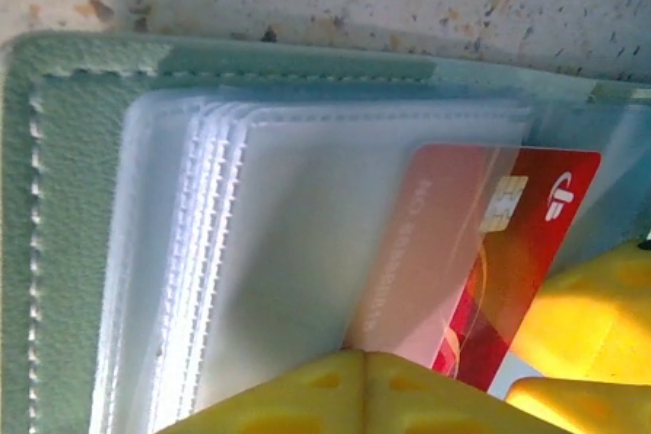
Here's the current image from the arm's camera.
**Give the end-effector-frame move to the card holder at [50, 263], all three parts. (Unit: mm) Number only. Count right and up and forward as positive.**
(-33, 38, -19)

